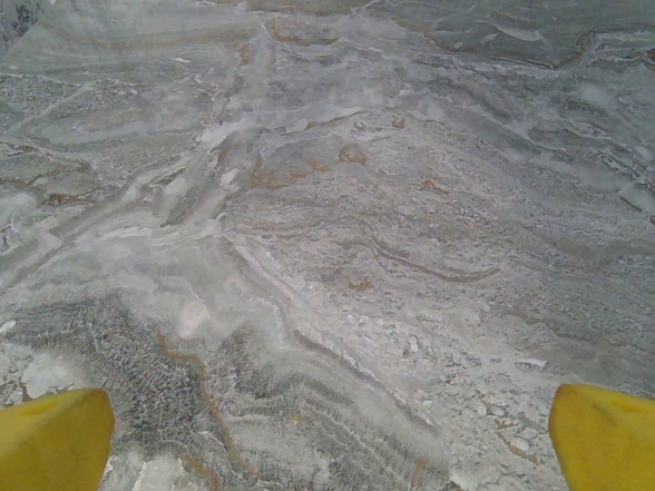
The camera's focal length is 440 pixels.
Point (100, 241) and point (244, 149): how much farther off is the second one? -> 3.2 cm.
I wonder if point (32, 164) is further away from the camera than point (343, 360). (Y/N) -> Y.
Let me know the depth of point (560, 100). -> 23.8 cm.
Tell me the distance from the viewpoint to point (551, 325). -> 16.1 cm.
